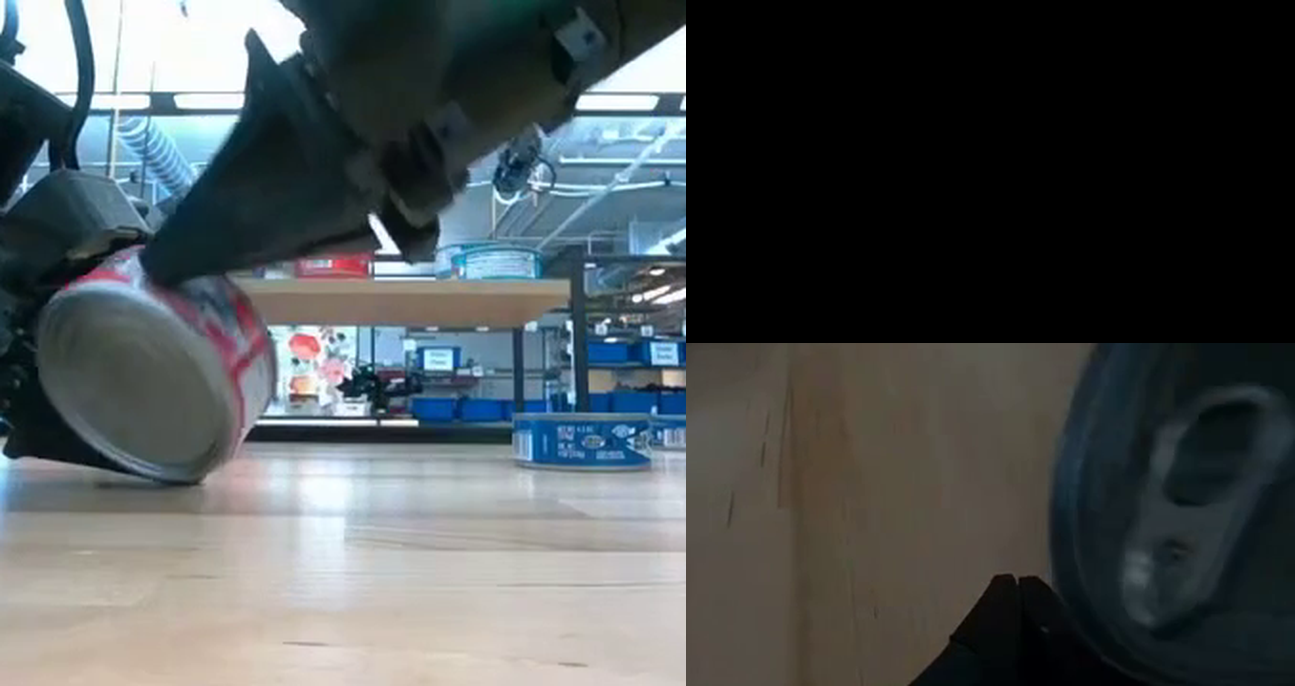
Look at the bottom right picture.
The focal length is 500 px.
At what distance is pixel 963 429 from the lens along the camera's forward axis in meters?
0.15

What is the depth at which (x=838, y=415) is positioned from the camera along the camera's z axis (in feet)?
0.55

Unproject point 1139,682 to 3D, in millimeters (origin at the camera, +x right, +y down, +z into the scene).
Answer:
(19, 21, 63)

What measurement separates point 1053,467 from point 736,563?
0.10 metres

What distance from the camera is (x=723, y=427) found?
178 millimetres

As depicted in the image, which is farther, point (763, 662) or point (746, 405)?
point (746, 405)

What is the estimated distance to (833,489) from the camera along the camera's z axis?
0.15m

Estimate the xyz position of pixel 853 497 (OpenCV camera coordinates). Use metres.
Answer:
(-0.040, -0.005, 0.145)

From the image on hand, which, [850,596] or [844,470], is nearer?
[850,596]

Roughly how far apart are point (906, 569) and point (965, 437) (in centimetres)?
4.5

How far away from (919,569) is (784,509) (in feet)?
0.17

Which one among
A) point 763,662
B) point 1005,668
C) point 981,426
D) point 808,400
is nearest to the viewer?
point 1005,668

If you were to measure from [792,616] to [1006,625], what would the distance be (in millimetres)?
72

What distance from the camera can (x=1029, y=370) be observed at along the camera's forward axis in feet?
0.52

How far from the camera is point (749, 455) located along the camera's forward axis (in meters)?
0.17

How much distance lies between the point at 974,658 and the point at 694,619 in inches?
4.06

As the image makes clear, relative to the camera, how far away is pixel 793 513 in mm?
147

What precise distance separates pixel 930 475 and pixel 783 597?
5.2 centimetres

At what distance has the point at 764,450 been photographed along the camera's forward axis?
0.17 meters

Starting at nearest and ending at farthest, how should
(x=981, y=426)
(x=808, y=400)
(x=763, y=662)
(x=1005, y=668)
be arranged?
(x=1005, y=668), (x=763, y=662), (x=981, y=426), (x=808, y=400)

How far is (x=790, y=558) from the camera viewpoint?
13.8 cm

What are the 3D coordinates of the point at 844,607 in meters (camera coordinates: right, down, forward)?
(-0.037, 0.024, 0.126)

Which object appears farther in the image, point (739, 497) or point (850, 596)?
point (739, 497)
